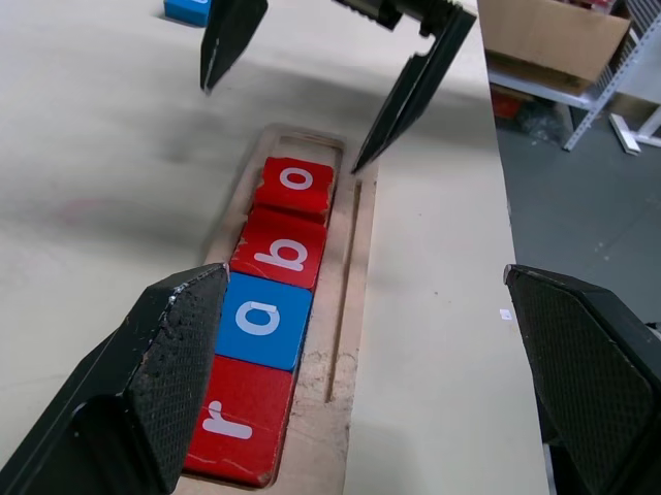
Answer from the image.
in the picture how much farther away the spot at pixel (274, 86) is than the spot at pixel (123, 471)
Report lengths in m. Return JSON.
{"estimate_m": 0.184}
